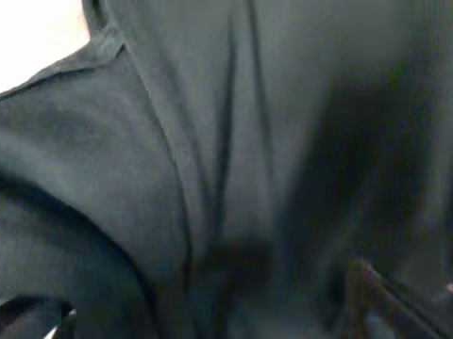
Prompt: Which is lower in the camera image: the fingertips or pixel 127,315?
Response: Pixel 127,315

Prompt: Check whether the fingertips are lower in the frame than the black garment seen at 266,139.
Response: Yes

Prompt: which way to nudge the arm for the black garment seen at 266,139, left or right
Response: Right

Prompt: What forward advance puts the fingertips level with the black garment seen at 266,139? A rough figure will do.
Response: 9 cm

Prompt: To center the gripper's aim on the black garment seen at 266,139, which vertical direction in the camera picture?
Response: Up

